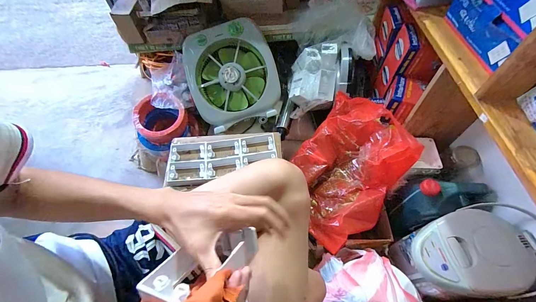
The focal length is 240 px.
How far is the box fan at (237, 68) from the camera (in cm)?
102.3
